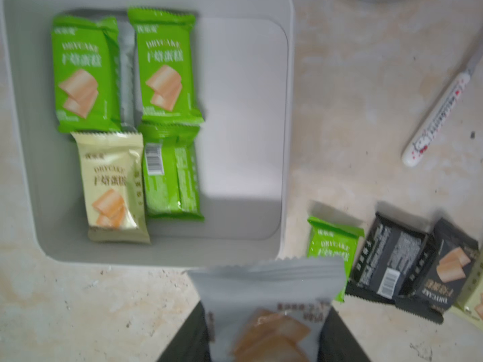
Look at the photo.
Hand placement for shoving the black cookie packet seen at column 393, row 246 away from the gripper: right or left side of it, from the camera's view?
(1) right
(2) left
2

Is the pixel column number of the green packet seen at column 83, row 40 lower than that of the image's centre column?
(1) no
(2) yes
2

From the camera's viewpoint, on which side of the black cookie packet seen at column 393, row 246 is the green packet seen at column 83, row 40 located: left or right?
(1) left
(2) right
1

